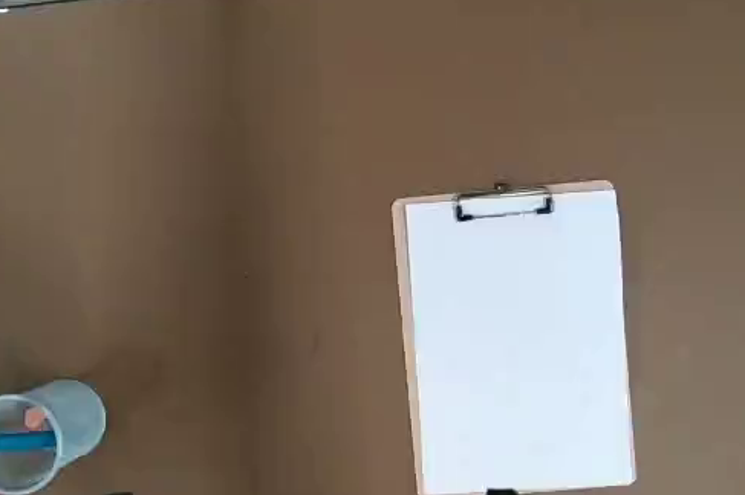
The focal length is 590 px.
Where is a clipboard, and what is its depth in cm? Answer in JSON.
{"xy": [508, 269], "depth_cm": 59.7}
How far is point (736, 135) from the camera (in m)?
0.589
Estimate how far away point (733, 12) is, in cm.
58.7
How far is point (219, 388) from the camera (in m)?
0.610
